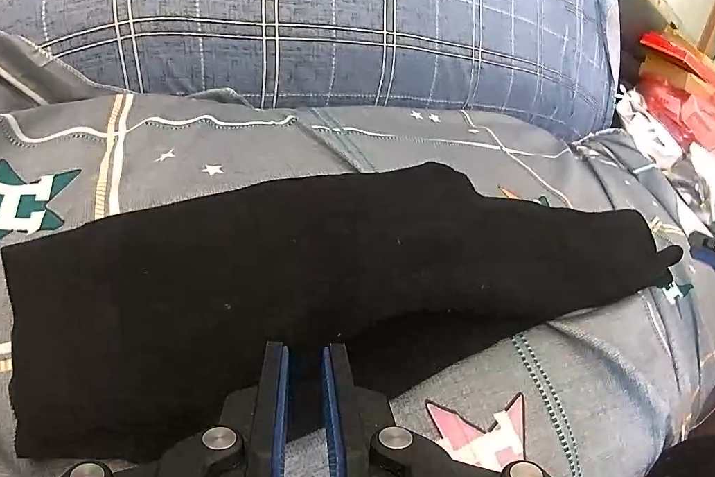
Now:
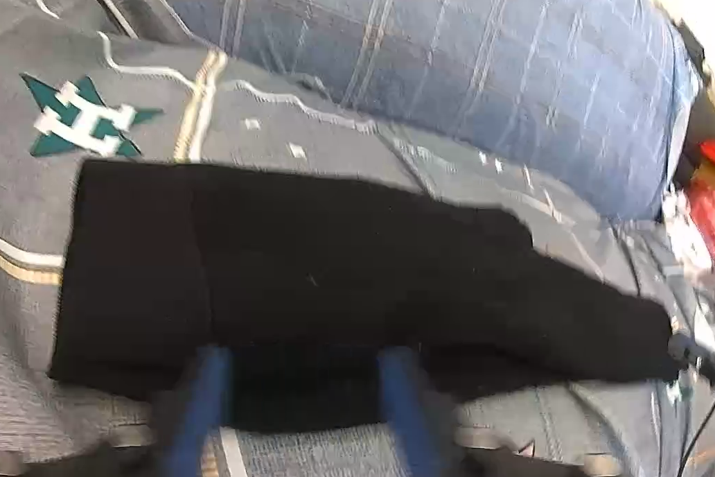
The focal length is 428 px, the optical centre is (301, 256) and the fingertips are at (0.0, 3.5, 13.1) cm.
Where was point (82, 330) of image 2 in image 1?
[30, 410]
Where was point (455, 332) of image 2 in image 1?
[394, 312]
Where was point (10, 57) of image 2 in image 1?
out of view
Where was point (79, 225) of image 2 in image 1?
[8, 313]
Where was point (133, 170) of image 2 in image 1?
[46, 244]
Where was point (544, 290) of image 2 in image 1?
[492, 240]
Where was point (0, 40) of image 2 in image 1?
out of view
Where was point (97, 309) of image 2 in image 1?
[44, 385]
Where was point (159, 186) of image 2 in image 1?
[72, 251]
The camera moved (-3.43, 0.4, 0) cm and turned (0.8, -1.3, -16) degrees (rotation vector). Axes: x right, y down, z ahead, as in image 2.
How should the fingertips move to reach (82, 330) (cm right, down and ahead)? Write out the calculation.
Match in image 1: (30, 410)
Lens distortion: too large to triangulate
Estimated depth ≈ 13.6 cm
Right of the camera ≈ -7.8 cm
Down from the camera ≈ 2.6 cm
From the fingertips = (right, down, depth) - fingertips = (-7.8, 2.6, 13.6) - (0.0, 3.5, 13.1) = (-7.8, -0.9, 0.5) cm
Between the fingers? no
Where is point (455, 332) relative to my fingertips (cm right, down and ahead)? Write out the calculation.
Match in image 1: (394, 312)
Lens distortion: too large to triangulate
Estimated depth ≈ 20.7 cm
Right of the camera ≈ 7.9 cm
Down from the camera ≈ 3.9 cm
From the fingertips = (right, down, depth) - fingertips = (7.9, 3.9, 20.7) - (0.0, 3.5, 13.1) = (7.9, 0.4, 7.6) cm
Between the fingers? no
